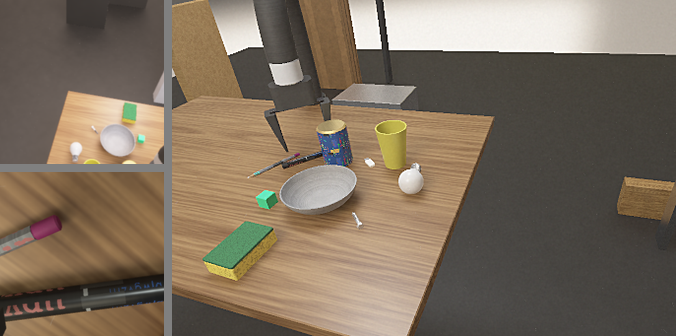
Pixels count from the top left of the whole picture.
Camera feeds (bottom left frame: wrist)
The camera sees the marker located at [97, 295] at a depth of 15.4 cm.
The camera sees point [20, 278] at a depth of 16.8 cm.
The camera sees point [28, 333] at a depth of 18.5 cm.
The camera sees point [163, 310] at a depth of 17.4 cm.
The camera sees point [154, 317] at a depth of 17.6 cm.
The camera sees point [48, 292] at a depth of 16.1 cm.
